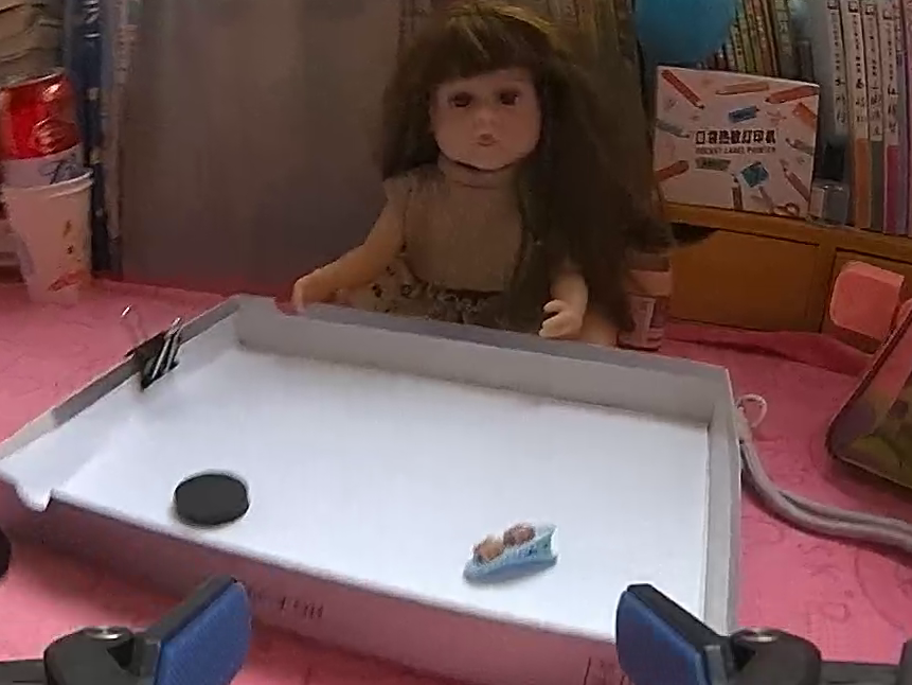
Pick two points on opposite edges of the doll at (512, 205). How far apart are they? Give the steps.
Actual size ~ 17.3 cm
Endpoints: (382, 144), (625, 258)
Size in pixels = sqrt((625 - 382)**2 + (258 - 144)**2) = 268 px
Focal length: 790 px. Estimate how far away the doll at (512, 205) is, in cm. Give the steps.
Depth = focal length * actual size / size in pixels = 790 * 17.3 / 268 = 51.0 cm
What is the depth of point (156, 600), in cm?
28.2
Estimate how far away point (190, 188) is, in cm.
60.2
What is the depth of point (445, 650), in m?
0.249
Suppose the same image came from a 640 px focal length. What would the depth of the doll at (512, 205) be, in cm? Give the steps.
Depth = focal length * actual size / size in pixels = 640 * 17.3 / 268 = 41.3 cm
